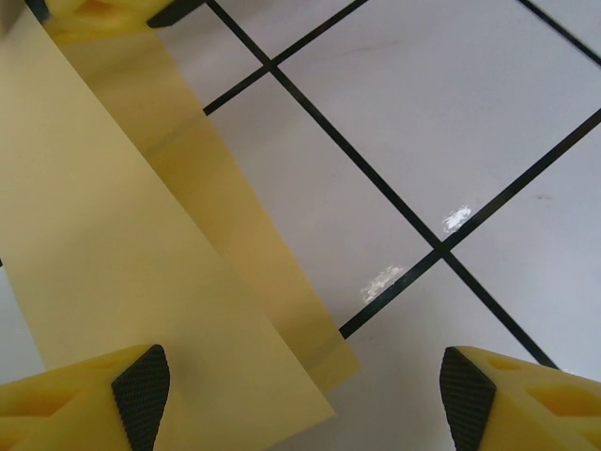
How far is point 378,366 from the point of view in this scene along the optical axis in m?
0.122

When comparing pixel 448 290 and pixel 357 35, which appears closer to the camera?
pixel 448 290

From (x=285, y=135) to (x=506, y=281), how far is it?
0.313 feet

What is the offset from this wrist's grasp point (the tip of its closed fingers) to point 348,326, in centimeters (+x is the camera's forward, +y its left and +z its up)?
(3.3, -1.6, 0.1)

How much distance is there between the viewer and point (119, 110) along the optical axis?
6.00 inches

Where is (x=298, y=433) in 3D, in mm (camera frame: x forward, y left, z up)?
(119, 0, -66)

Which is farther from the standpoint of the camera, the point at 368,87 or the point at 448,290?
the point at 368,87

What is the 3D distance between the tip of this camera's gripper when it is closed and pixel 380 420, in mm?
45

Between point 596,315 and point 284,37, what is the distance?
0.156 metres

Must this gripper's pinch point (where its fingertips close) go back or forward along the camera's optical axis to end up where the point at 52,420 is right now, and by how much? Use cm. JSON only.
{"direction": "back", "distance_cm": 3.5}

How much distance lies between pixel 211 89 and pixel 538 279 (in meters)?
0.142

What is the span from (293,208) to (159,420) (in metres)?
0.079

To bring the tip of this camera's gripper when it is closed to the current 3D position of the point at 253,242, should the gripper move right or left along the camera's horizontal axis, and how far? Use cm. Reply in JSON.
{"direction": "left", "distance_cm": 1.8}

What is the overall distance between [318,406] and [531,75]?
0.148 m

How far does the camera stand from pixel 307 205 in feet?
0.452

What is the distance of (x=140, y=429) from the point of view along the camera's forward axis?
0.265 ft

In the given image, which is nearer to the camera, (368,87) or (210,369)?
(210,369)

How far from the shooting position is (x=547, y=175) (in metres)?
0.135

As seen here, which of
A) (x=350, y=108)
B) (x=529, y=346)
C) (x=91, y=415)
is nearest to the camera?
(x=91, y=415)

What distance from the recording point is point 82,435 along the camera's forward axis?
6.0 centimetres

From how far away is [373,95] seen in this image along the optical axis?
147 millimetres

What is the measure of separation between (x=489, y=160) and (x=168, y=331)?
131 millimetres

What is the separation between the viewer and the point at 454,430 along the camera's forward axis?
87mm

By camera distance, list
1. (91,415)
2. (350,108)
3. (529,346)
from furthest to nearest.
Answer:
(350,108)
(529,346)
(91,415)

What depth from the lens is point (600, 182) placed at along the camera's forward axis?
133 mm

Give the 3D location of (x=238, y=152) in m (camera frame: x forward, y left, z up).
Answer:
(0.144, 0.023, 0.029)

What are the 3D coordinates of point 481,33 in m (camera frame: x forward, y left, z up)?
(0.151, -0.075, 0.080)
